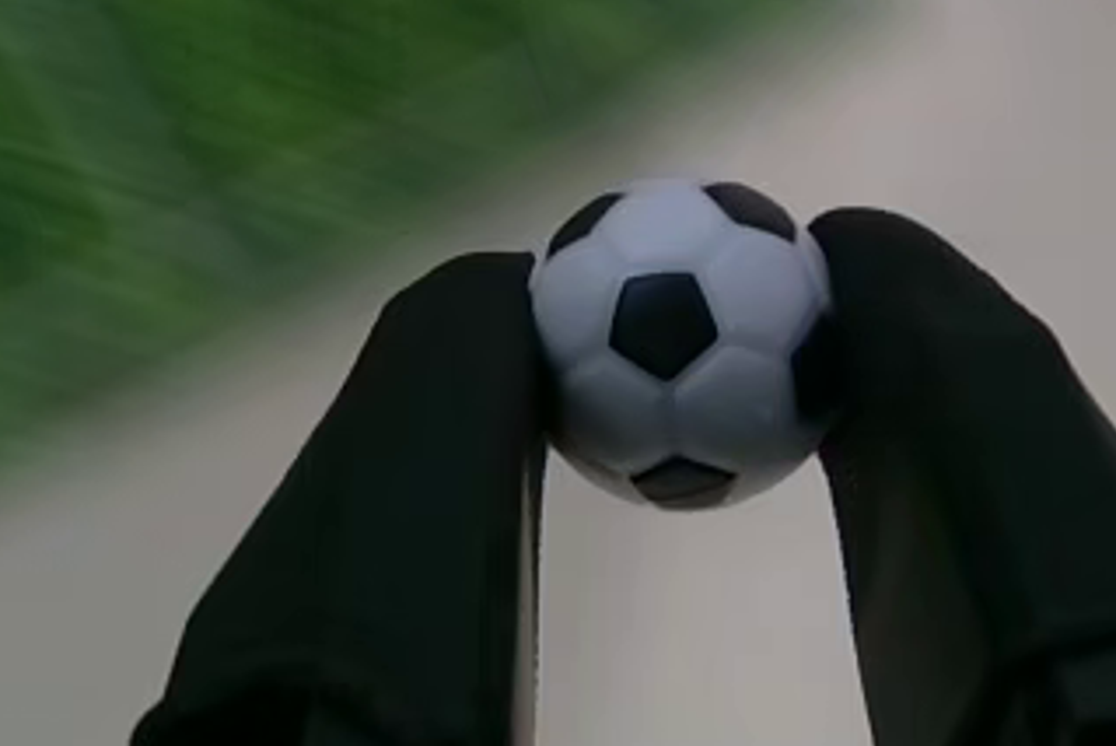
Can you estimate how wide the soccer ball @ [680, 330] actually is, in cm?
1.8
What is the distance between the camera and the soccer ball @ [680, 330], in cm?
8.4
